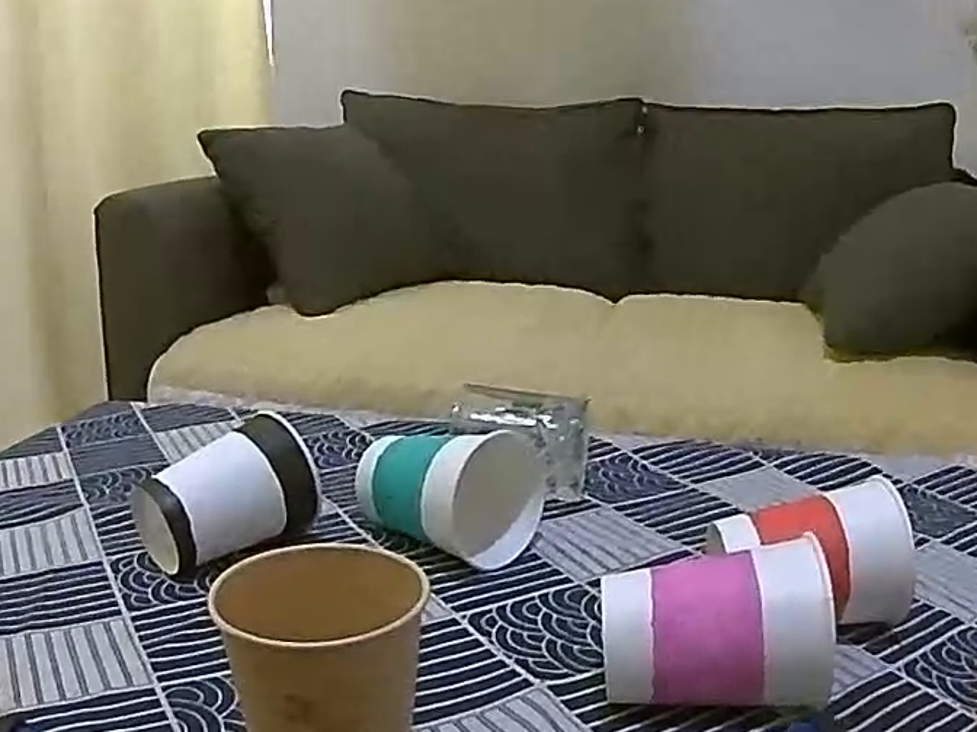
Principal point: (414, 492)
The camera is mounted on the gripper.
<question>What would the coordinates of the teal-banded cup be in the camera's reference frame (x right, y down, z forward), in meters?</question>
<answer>(0.034, 0.007, 0.472)</answer>
